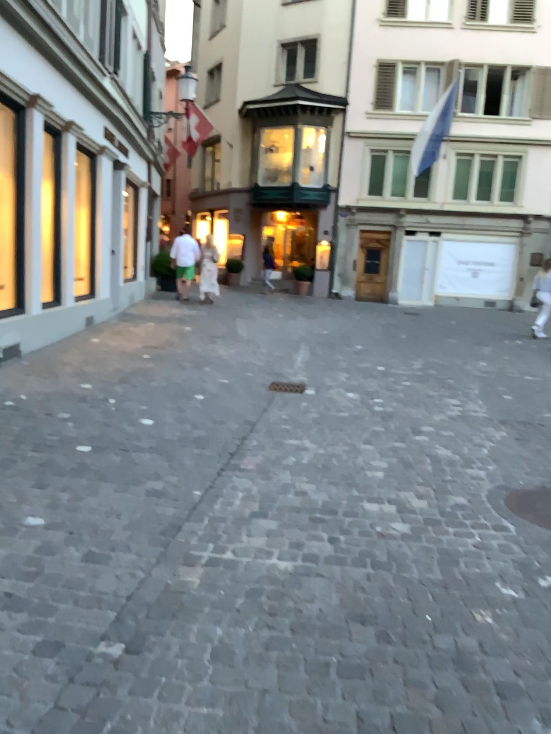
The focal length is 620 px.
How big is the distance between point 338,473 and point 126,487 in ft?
4.10

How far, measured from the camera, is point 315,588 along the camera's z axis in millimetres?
2414

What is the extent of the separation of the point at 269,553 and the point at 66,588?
2.79 feet

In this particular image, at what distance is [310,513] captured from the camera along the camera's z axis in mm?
3127

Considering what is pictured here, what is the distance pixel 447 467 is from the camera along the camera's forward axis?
12.8ft

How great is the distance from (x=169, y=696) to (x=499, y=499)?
2266mm

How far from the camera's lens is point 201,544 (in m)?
2.75

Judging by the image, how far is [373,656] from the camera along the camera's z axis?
200cm

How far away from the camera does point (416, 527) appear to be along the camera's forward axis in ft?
9.87

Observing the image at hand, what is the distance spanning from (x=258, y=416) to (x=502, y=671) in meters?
3.07

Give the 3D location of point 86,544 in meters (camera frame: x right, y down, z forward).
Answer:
(-0.81, 0.80, 2.65)

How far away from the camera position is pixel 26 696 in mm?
1750

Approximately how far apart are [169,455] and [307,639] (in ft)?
6.66

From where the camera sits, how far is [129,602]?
227 centimetres

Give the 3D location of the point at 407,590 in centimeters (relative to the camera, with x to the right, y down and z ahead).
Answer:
(52, 91, 242)

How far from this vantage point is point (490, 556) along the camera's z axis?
2.75m

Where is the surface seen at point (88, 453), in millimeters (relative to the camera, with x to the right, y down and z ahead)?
(-1151, 585, 3830)
